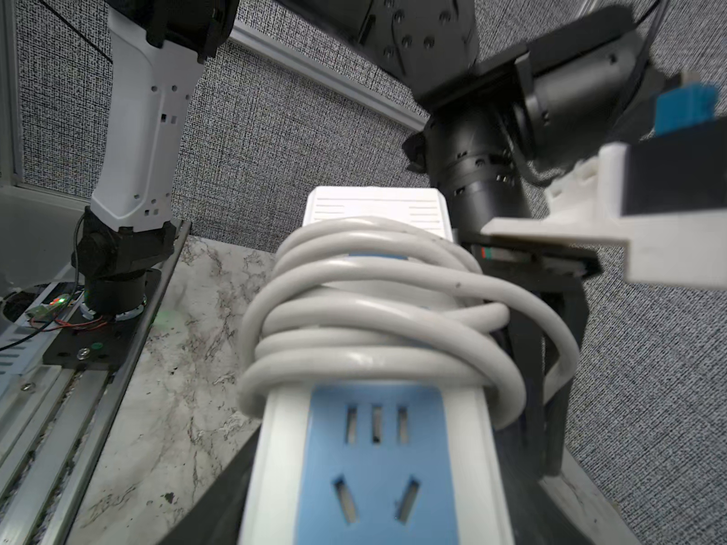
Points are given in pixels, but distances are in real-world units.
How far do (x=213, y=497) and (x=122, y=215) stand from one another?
38.2cm

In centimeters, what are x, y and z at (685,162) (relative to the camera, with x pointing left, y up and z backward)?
(-8.7, 2.7, -7.7)

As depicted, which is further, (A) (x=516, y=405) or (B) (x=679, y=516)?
(B) (x=679, y=516)

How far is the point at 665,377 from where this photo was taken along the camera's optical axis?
1.574 ft

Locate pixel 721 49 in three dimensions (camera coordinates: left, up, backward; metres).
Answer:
(-0.635, 0.367, -0.499)

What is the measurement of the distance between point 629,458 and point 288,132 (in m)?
0.887

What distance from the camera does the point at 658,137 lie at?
0.276ft

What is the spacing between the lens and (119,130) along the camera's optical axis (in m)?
0.319

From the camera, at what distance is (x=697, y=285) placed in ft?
0.237

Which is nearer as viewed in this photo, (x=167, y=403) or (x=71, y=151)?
(x=167, y=403)

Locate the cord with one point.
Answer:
(376, 325)

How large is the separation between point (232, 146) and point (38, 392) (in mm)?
527

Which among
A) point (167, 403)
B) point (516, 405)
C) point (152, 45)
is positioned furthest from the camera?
point (167, 403)

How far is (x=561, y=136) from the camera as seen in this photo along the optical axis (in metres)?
0.168

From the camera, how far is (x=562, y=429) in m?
0.139

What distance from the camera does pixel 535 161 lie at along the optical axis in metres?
0.182

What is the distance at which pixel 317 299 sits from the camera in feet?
0.242

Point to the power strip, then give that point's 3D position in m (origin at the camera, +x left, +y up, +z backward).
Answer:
(376, 471), at (-0.003, -0.037, -0.062)

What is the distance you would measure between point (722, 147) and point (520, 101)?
129mm
